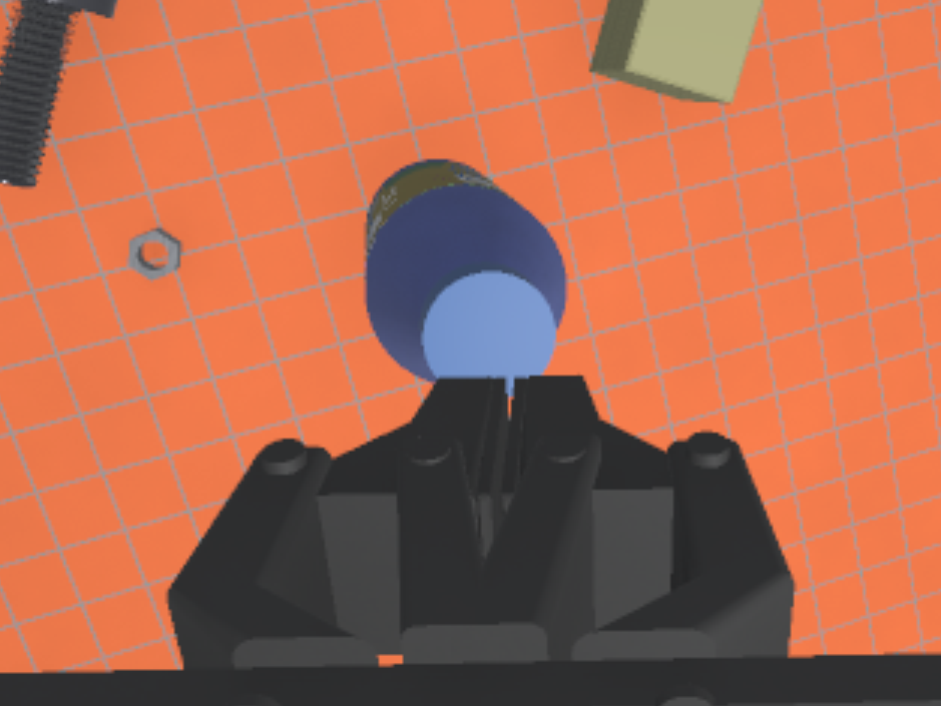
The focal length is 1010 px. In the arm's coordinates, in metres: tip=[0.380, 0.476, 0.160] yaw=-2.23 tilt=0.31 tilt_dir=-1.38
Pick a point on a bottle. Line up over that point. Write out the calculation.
Bottle: pixel (473, 298)
Going straight down, the gripper lands at: (453, 296)
Offset right in the image: about 0.004 m
Offset up in the image: about -0.001 m
Image right, in the arm's axes = (cos(yaw), sin(yaw)) = (cos(-2.23), sin(-2.23)) = (-0.612, -0.790)
Image up, in the arm's axes = (-sin(yaw), cos(yaw)) = (0.790, -0.612)
Move = offset right * image right + offset up * image up = 0.004 * (-0.612, -0.790) + (-0.001) * (0.790, -0.612) = (-0.003, -0.003) m
New position = tip + move = (0.380, 0.476) + (-0.003, -0.003) = (0.377, 0.473) m
Distance to move = sqrt((-0.003)^2 + (-0.003)^2) = 0.004 m
Lined up before the move (within 0.02 m)? 0.004 < 0.02, so yes
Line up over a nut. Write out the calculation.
Nut: pixel (151, 268)
Going straight down, the gripper lands at: (453, 296)
Offset right in the image: about -0.096 m
Offset up in the image: about -0.019 m, ignoring height (the point only appears above the landing spot because of the viewpoint)
Image right, in the arm's axes = (cos(yaw), sin(yaw)) = (cos(-2.23), sin(-2.23)) = (-0.612, -0.790)
Image up, in the arm's axes = (-sin(yaw), cos(yaw)) = (0.790, -0.612)
Move = offset right * image right + offset up * image up = -0.096 * (-0.612, -0.790) + (-0.019) * (0.790, -0.612) = (0.044, 0.087) m
New position = tip + move = (0.380, 0.476) + (0.044, 0.087) = (0.424, 0.563) m
Distance to move = sqrt(0.044^2 + 0.087^2) = 0.097 m
Lined up before the move (within 0.02 m)? 0.097 >= 0.02, so no
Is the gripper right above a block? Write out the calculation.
Block: pixel (683, 10)
Going straight down, the gripper lands at: (453, 296)
Offset right in the image: about 0.087 m
Offset up in the image: about 0.069 m
Image right, in the arm's axes = (cos(yaw), sin(yaw)) = (cos(-2.23), sin(-2.23)) = (-0.612, -0.790)
Image up, in the arm's axes = (-sin(yaw), cos(yaw)) = (0.790, -0.612)
Move = offset right * image right + offset up * image up = 0.087 * (-0.612, -0.790) + 0.069 * (0.790, -0.612) = (0.001, -0.111) m
New position = tip + move = (0.380, 0.476) + (0.001, -0.111) = (0.381, 0.365) m
Distance to move = sqrt(0.001^2 + (-0.111)^2) = 0.111 m
Lined up (within 0.02 m)? 0.111 >= 0.02, so no
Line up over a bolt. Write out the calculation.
Bolt: pixel (34, 52)
Going straight down, the gripper lands at: (453, 296)
Offset right in the image: about -0.119 m
Offset up in the image: about 0.057 m
Image right, in the arm's axes = (cos(yaw), sin(yaw)) = (cos(-2.23), sin(-2.23)) = (-0.612, -0.790)
Image up, in the arm's axes = (-sin(yaw), cos(yaw)) = (0.790, -0.612)
Move = offset right * image right + offset up * image up = -0.119 * (-0.612, -0.790) + 0.057 * (0.790, -0.612) = (0.118, 0.059) m
New position = tip + move = (0.380, 0.476) + (0.118, 0.059) = (0.498, 0.535) m
Distance to move = sqrt(0.118^2 + 0.059^2) = 0.132 m
Lined up before the move (within 0.02 m)? 0.132 >= 0.02, so no
